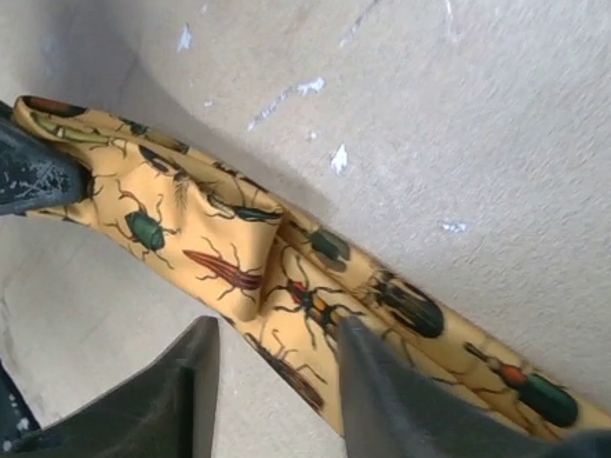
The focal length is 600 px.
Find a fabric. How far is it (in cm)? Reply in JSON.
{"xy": [222, 237], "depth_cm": 17.0}
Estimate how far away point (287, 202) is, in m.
0.176
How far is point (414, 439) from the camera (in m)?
0.074
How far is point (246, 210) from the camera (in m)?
0.170
